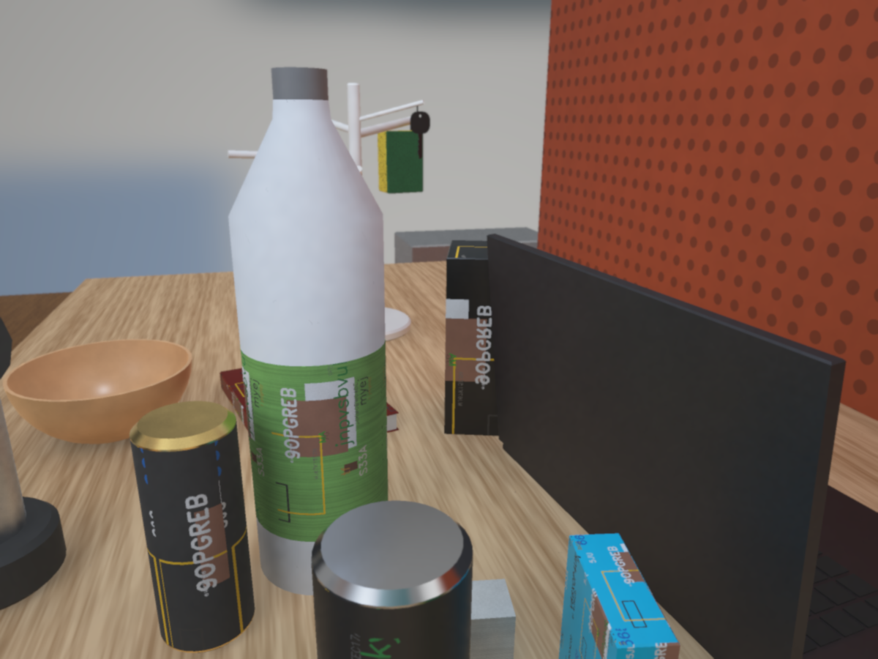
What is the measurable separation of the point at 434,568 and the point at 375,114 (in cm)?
68.5

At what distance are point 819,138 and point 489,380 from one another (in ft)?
1.483

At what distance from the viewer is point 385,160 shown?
3.040 ft

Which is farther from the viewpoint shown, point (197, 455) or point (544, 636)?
point (544, 636)

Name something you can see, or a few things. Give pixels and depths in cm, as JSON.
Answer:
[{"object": "bowl", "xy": [96, 380], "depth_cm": 66.0}, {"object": "block", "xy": [492, 621], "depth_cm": 34.7}]

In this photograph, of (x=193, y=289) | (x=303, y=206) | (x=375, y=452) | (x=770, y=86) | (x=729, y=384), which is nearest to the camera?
(x=729, y=384)

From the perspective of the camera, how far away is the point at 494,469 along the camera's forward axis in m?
0.552

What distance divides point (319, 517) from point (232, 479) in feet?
0.221

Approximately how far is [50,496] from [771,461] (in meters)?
0.511

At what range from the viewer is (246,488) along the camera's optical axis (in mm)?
520

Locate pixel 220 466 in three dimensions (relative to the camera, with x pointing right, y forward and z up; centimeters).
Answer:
(-11.3, 33.3, -7.1)

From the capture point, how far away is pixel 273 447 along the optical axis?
37.7 cm

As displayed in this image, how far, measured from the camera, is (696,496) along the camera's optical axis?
34.2 cm

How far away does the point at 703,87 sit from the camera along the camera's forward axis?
86.0cm

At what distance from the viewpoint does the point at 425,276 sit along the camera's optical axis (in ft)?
4.016

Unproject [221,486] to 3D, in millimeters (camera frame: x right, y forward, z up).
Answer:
(-114, 335, -82)

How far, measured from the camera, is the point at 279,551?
0.400 m

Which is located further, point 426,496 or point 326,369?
point 426,496
